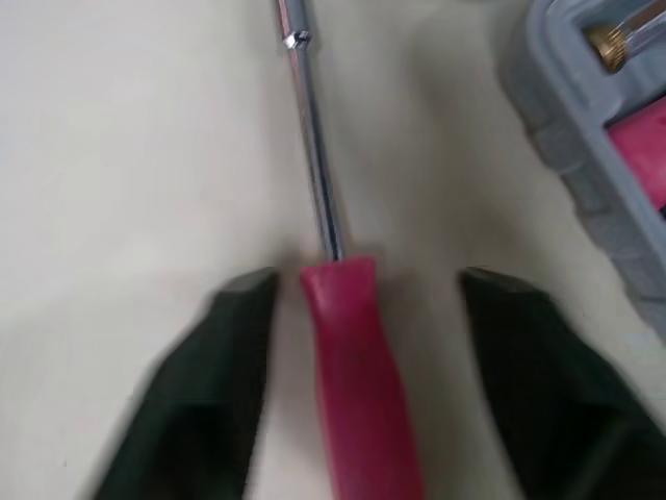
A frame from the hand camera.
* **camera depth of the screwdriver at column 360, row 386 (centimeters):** 9
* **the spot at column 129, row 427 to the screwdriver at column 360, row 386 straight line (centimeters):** 5
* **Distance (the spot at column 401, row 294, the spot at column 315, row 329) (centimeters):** 2
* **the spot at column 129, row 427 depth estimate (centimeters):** 6
